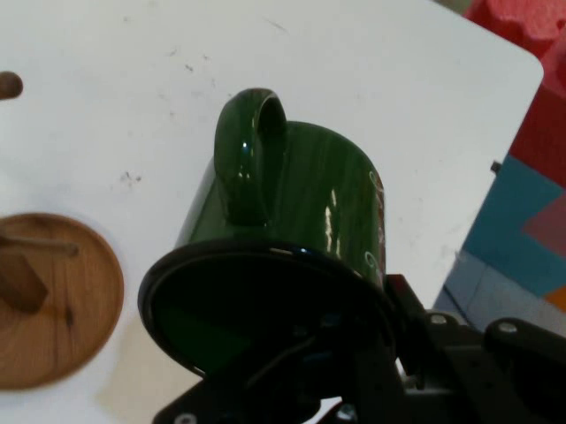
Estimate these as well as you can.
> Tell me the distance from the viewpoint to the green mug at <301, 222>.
About 14.6 cm
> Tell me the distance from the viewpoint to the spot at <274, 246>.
About 13.6 cm
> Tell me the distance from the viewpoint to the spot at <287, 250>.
About 13.6 cm
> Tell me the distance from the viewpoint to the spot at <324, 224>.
About 14.9 cm
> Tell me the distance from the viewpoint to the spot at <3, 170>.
About 50.0 cm
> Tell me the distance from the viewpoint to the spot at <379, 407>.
About 9.7 cm
